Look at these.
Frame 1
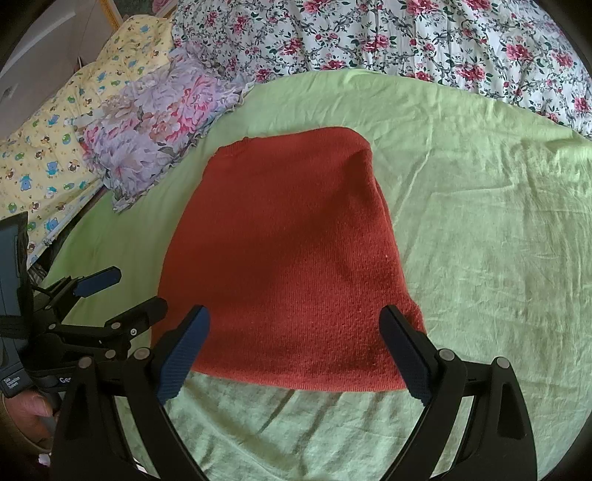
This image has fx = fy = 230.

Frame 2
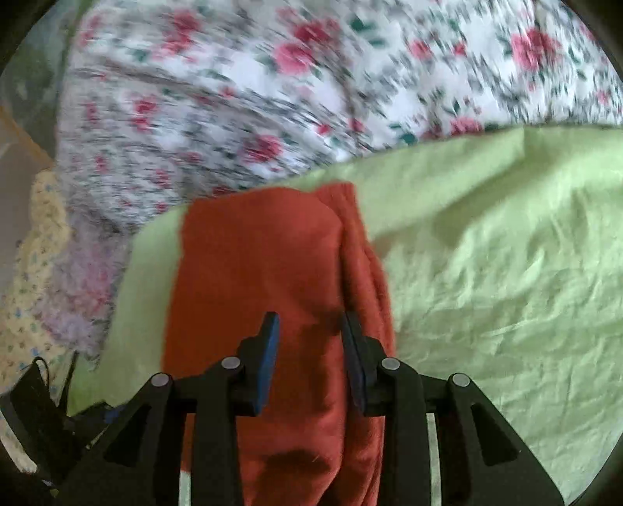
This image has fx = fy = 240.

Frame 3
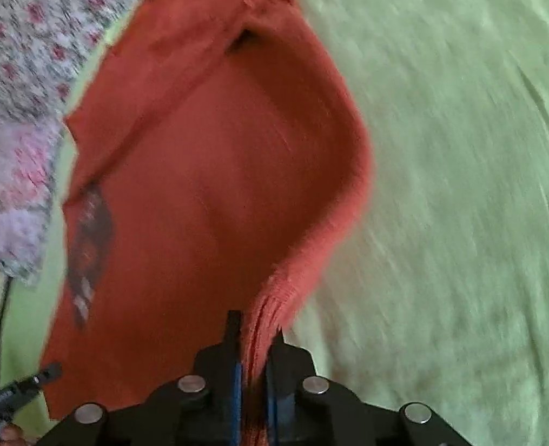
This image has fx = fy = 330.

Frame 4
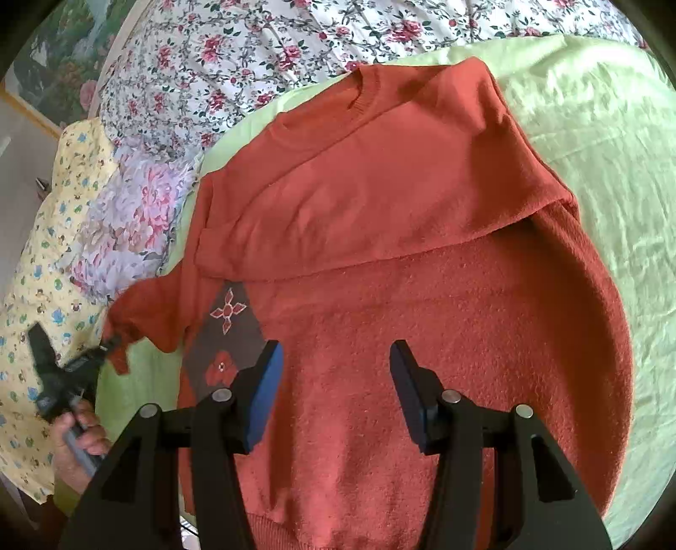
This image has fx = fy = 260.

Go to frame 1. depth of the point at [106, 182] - 39.6 cm
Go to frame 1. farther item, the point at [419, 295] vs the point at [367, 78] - the point at [367, 78]
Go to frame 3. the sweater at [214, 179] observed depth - 25.0 cm
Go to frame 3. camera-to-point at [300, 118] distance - 19.7 cm
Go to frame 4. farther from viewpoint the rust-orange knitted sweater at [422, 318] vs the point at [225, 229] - the point at [225, 229]
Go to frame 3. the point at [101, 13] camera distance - 45.1 cm
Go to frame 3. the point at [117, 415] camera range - 6.6 cm
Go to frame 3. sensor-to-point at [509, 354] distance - 8.5 cm
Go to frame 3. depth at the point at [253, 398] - 8.8 cm
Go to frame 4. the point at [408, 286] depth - 20.2 cm
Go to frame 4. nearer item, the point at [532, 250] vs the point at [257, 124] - the point at [532, 250]
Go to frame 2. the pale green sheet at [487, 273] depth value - 12.6 cm
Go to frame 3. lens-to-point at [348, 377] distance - 12.6 cm
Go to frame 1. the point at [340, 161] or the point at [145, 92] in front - the point at [340, 161]
